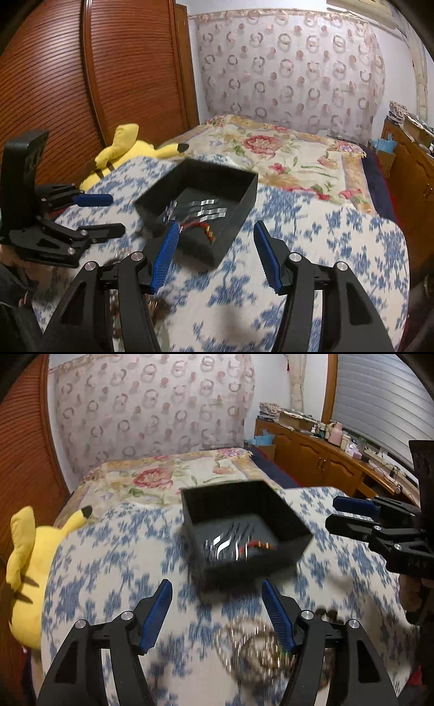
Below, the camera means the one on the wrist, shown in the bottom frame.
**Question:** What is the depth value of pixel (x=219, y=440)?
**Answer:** 192.2 cm.

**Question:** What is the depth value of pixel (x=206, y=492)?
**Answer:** 23.7 cm.

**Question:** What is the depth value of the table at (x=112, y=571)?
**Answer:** 19.0 cm.

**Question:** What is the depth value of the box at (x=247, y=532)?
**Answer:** 25.0 cm.

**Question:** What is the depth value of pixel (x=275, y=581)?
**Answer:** 19.3 cm.

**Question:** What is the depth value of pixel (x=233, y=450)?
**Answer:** 131.5 cm.

